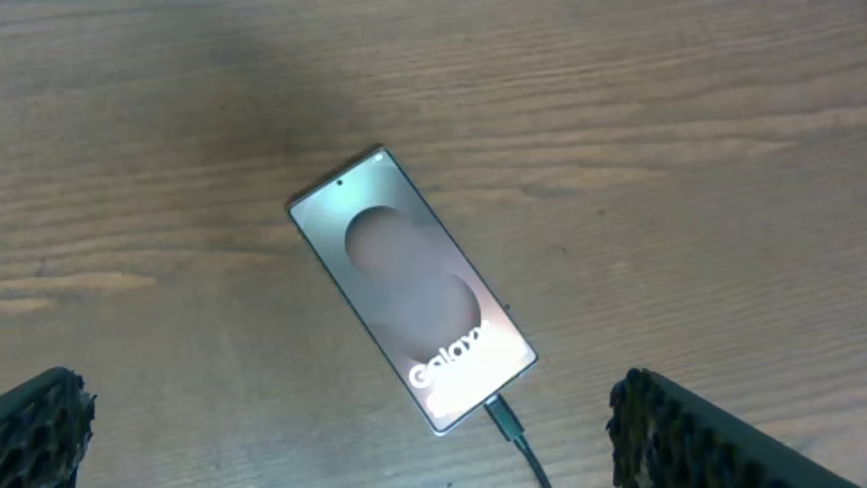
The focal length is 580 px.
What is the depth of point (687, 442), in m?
0.08
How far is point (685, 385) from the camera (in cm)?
35.2
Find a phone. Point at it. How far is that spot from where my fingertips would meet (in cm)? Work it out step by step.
Where the fingertips would meet: pixel (348, 404), depth ≈ 9.5 cm
Phone: pixel (431, 313), depth ≈ 34.8 cm
Forward = object depth − fingertip depth = 34.8 − 9.5 = 25.3 cm
Right of the fingertips ≈ 4.7 cm
Down from the fingertips ≈ 3.5 cm
Total distance = √(forward² + right² + down²) = √(25.3² + 4.7² + 3.5²) = 26.0 cm
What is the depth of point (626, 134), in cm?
40.2
